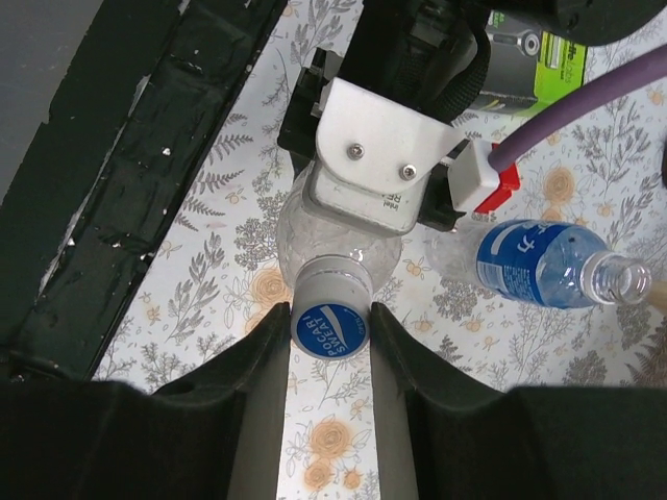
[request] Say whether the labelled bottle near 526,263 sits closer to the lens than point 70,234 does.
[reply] yes
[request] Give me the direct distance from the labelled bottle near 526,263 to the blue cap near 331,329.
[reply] 18.2 cm
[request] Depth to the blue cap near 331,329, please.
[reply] 14.4 cm
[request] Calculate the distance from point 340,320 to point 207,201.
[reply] 26.3 cm
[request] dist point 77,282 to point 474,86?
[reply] 35.2 cm
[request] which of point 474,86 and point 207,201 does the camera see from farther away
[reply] point 207,201
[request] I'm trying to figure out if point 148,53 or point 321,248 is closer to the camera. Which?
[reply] point 321,248
